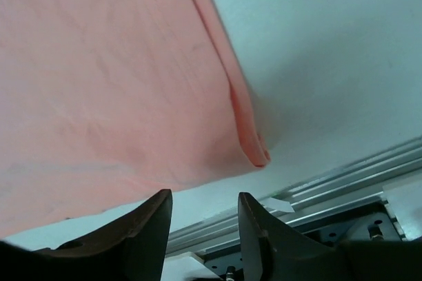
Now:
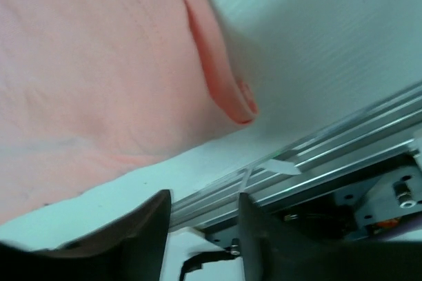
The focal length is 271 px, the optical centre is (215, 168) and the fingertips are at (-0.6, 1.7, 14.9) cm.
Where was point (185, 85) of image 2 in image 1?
[219, 132]
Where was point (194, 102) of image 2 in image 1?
[223, 146]
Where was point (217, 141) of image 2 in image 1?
[233, 178]
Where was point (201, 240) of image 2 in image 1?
[199, 265]
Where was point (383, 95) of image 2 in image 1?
[360, 156]
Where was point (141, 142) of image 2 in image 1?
[174, 173]
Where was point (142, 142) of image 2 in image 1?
[174, 173]
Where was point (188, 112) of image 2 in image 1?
[217, 153]
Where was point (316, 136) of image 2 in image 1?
[308, 182]
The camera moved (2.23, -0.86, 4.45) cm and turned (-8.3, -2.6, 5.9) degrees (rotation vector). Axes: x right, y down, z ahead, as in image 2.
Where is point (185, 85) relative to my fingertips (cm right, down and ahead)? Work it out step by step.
In image 1: (219, 132)
Lens distortion: small
Without the rotation = (219, 132) rotated by (8.3, 2.6, -5.9) degrees = (226, 90)
Parallax in x = 226 − 185 = 41 px
Pixels from centre = 226 − 215 = 11 px
Depth = (focal length × move right − pixels from centre × move ahead) / parallax = (271 × 2.23 − 11 × 4.45) / 41 = (604.33 − 48.95) / 41 = 555.38 / 41 = 13.5 cm
Right of the camera = (x − centre x) × depth / focal length = (185 − 215) × 13.5 / 271 = -1.5 cm
Down from the camera = (y − centre y) × depth / focal length = (85 − 168) × 13.5 / 271 = -4.1 cm
From the fingertips = (right, down, depth) − fingertips = (-1.5, -4.1, 13.5) − (-0.6, 1.7, 14.9) = (-0.9, -5.8, -1.4) cm
Would closing now pinch that exact spot? no
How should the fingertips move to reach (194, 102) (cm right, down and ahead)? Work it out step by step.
In image 1: (223, 146)
Lens distortion: small
Without the rotation = (223, 146) rotated by (8.3, 2.6, -5.9) degrees = (231, 104)
Parallax in x = 231 − 194 = 37 px
Pixels from centre = 231 − 215 = 16 px
Depth = (focal length × move right − pixels from centre × move ahead) / parallax = (271 × 2.23 − 16 × 4.45) / 37 = (604.33 − 71.2) / 37 = 533.13 / 37 = 14.4 cm
Right of the camera = (x − centre x) × depth / focal length = (194 − 215) × 14.4 / 271 = -1.1 cm
Down from the camera = (y − centre y) × depth / focal length = (102 − 168) × 14.4 / 271 = -3.5 cm
From the fingertips = (right, down, depth) − fingertips = (-1.1, -3.5, 14.4) − (-0.6, 1.7, 14.9) = (-0.5, -5.2, -0.5) cm
Would closing now pinch that exact spot? no
